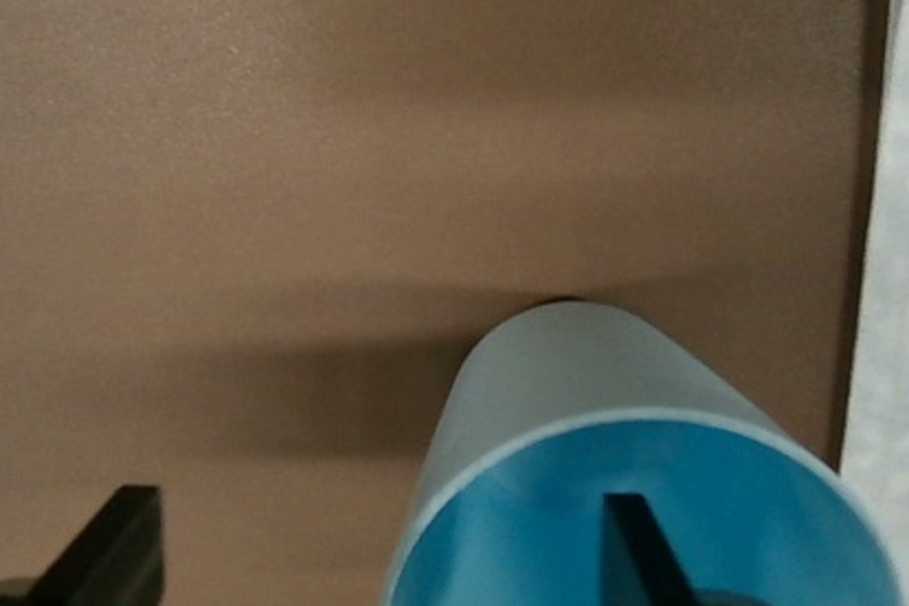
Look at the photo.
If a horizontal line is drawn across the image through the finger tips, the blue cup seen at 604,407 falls above it.
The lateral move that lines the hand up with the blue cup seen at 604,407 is 34 millimeters to the right.
